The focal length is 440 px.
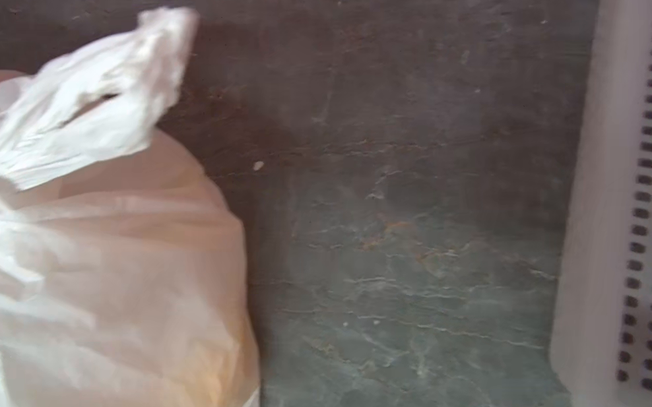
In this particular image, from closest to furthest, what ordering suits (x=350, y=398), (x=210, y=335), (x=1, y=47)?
(x=210, y=335) → (x=350, y=398) → (x=1, y=47)

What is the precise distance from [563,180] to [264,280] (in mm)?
190

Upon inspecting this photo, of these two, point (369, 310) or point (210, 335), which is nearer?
point (210, 335)

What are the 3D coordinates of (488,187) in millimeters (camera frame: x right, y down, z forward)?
(95, -10, 318)

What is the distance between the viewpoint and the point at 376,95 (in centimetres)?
32.7

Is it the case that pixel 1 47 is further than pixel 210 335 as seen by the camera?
Yes

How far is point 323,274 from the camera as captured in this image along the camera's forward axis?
0.978 feet

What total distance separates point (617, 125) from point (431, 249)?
0.119 metres

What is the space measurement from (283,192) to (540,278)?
0.513ft

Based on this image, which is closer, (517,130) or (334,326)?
(334,326)

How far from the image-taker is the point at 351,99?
0.325 m

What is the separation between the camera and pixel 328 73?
328 mm

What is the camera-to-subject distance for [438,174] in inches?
12.51

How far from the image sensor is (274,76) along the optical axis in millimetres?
325

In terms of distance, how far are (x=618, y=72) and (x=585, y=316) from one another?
9.4 centimetres

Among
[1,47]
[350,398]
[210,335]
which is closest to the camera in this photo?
[210,335]

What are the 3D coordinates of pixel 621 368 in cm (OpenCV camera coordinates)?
(15.0, 8.3, 29.6)

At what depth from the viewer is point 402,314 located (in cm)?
29.7

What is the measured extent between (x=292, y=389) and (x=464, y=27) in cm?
25.5

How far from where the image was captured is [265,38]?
331 millimetres

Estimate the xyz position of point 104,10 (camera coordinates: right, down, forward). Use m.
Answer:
(-0.179, -0.150, 0.328)

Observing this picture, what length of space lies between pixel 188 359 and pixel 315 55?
223 millimetres

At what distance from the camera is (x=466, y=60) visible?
1.102 feet
